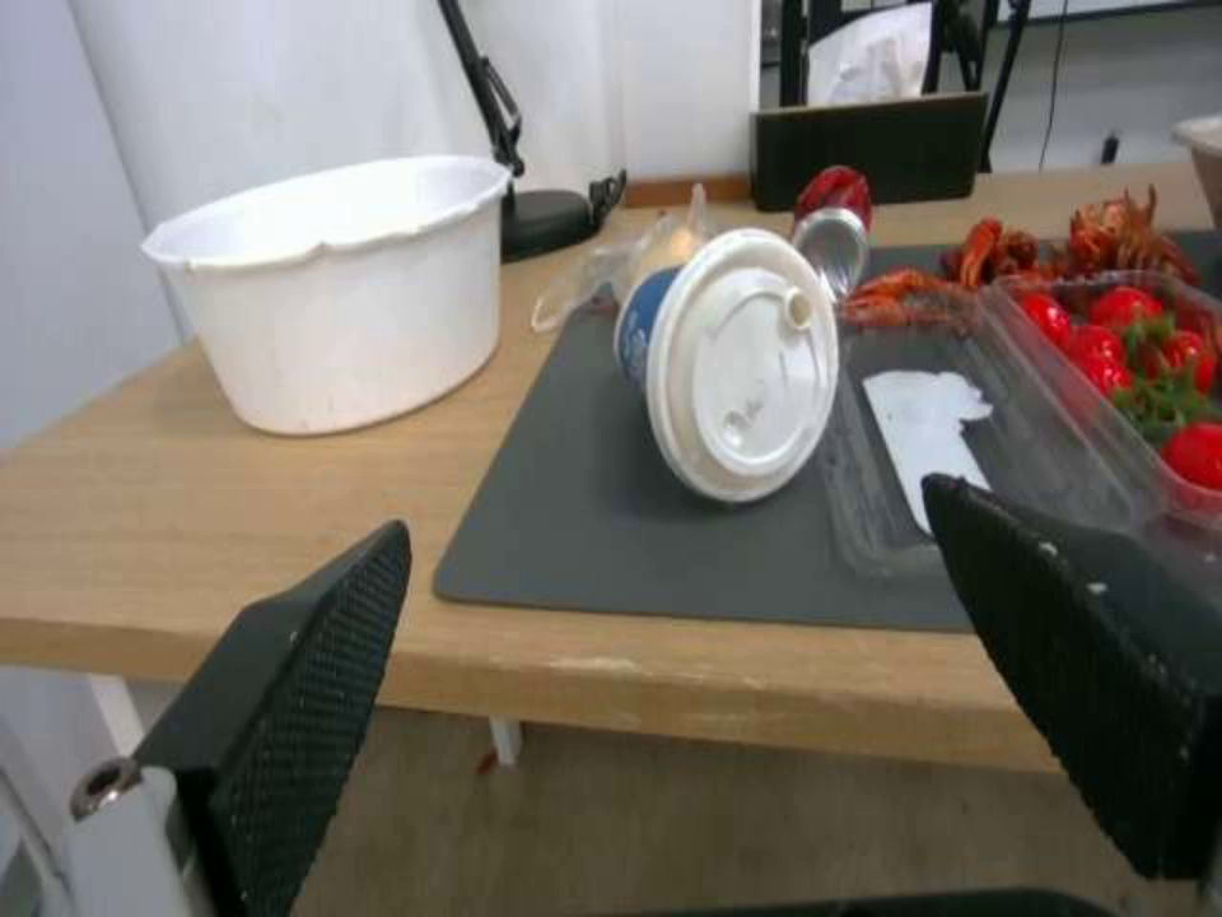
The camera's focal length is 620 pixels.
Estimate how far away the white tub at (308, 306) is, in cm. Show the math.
Actual span ≈ 18.5 cm
Opposite edges: (199, 333), (498, 260)
Span in the image = √((498 − 199)² + (333 − 260)²) = 308 px
Depth = focal length × actual span ÷ span in the image = 620 × 18.5 ÷ 308 = 37.2 cm
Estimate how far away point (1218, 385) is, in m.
0.30
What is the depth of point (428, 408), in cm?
40.7
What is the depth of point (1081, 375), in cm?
27.8
